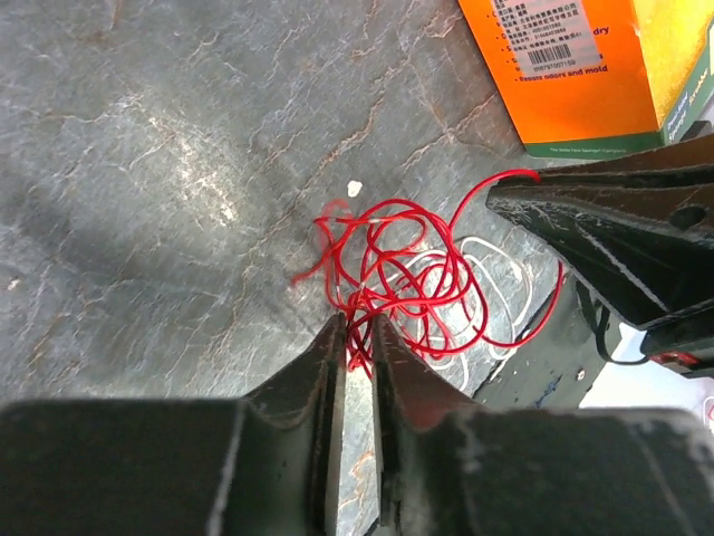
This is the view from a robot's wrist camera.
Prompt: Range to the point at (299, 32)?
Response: Roughly 14.5 cm from the viewpoint.

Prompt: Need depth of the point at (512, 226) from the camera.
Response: Roughly 24.0 cm from the viewpoint.

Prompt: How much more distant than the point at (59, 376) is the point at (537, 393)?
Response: Around 16.9 cm deeper.

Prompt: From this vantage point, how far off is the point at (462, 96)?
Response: It's 19.6 cm away.

